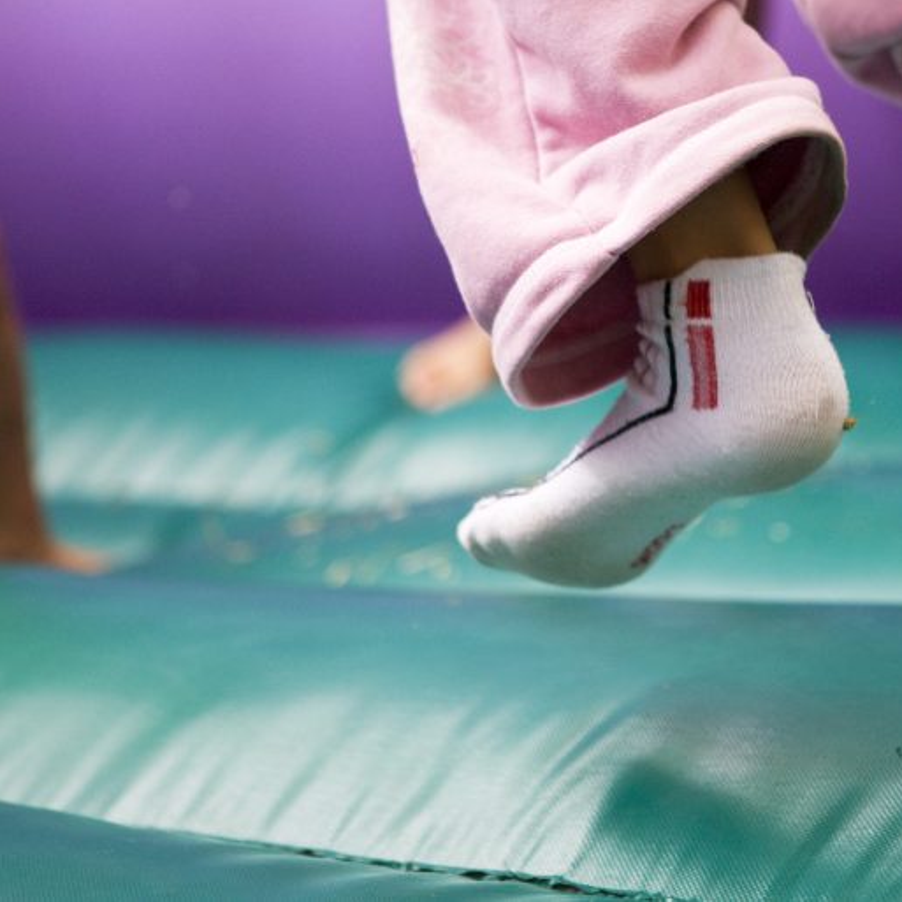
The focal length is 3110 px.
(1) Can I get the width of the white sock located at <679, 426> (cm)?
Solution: 6
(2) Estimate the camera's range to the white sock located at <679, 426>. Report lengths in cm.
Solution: 122
